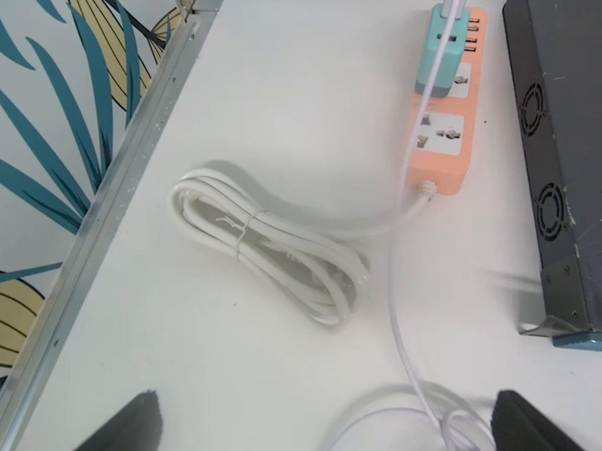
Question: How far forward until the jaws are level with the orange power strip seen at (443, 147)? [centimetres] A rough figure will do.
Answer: The orange power strip seen at (443, 147): 18 cm.

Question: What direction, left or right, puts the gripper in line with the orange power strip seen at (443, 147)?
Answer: Right, as far as I can tell.

